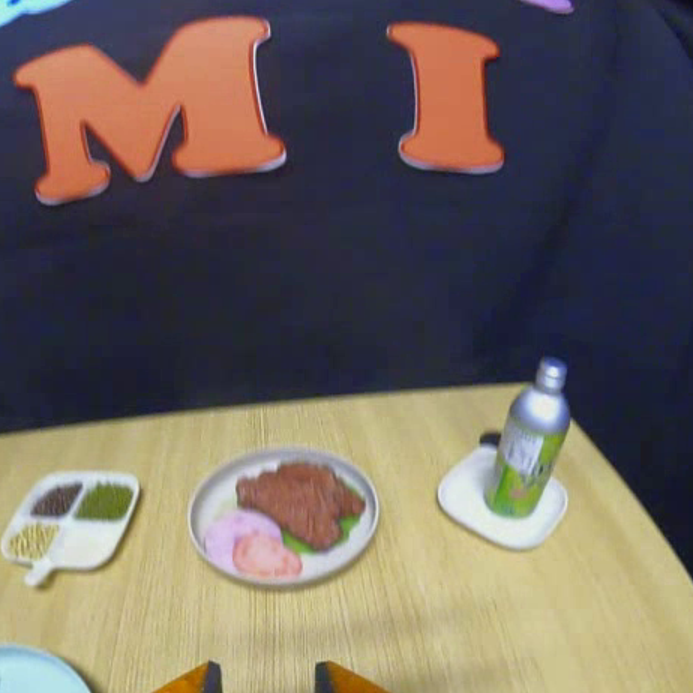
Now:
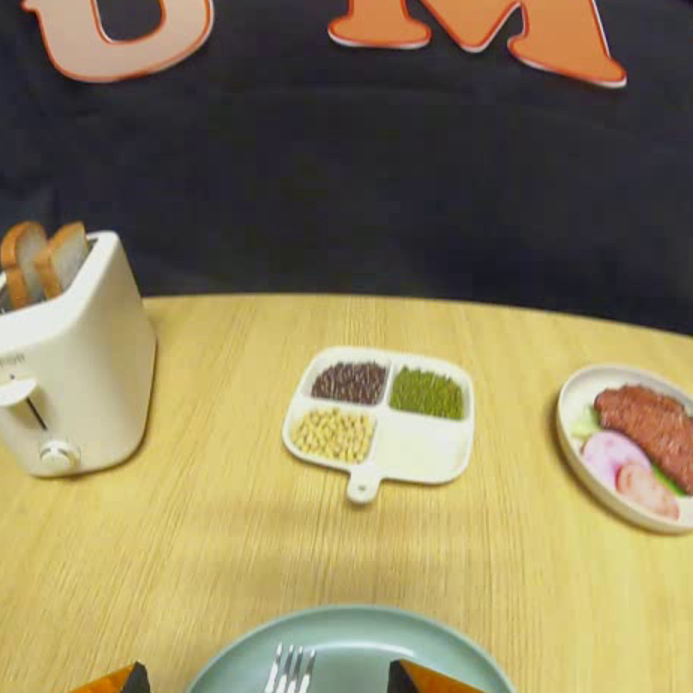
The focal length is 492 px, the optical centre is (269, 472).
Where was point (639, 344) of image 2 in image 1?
[335, 415]
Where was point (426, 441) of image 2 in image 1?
[91, 539]
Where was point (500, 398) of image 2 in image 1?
[168, 495]
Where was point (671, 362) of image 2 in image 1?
[365, 425]
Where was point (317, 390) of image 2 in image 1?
[33, 510]
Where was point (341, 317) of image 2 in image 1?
[75, 444]
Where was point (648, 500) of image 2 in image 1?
[264, 563]
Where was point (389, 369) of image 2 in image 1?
[84, 487]
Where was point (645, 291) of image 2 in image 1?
[347, 365]
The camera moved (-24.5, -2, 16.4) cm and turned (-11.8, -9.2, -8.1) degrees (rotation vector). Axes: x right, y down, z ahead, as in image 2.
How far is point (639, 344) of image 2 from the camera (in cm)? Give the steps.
In image 1: (335, 415)
Lens distortion: too large to triangulate
Estimated depth ≈ 47.4 cm
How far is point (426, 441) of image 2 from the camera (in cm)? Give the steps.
In image 1: (91, 539)
Lens distortion: too large to triangulate
Estimated depth ≈ 39.3 cm
